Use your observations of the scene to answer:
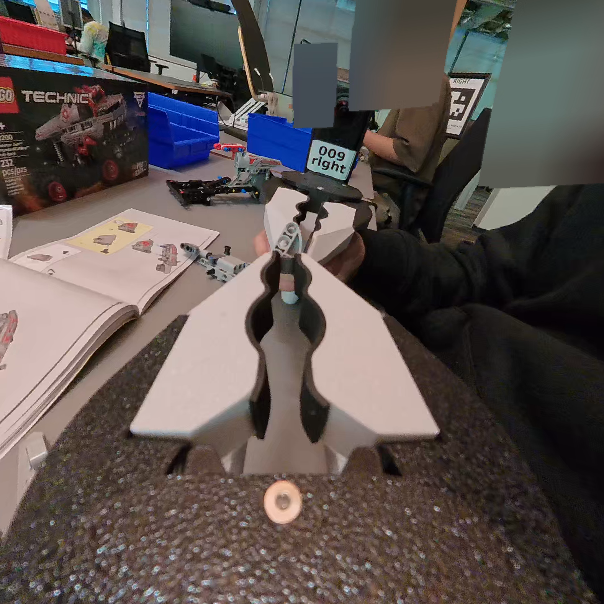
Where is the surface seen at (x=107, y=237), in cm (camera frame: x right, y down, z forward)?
(-22.0, -7.4, 33.3)

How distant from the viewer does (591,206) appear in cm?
28.2

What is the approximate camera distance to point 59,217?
0.343 metres

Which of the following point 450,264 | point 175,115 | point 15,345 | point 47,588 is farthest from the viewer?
point 175,115

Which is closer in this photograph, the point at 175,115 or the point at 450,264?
the point at 450,264

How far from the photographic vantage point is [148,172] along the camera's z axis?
545 millimetres

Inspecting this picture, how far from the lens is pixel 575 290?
10.22 inches

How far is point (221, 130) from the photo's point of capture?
3.674ft

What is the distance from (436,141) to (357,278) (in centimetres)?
116.9

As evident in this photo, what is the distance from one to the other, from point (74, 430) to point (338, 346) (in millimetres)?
64

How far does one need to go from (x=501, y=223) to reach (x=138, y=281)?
14.547 ft

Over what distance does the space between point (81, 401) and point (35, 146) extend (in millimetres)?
307

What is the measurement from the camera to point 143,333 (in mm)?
239

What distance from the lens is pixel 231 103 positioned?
3933mm

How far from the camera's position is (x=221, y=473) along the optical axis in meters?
0.058

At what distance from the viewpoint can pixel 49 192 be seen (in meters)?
0.349

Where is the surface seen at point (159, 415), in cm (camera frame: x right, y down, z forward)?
(-3.1, 2.4, 6.7)

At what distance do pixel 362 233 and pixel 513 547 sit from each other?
308mm

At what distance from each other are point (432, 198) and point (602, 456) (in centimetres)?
130.3

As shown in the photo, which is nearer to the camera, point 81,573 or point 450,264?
point 81,573

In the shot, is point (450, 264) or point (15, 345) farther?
point (450, 264)

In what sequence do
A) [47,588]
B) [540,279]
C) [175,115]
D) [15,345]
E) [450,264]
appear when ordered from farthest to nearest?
[175,115], [450,264], [540,279], [15,345], [47,588]

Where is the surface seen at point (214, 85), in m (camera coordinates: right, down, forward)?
(-1.210, -2.990, 4.077)
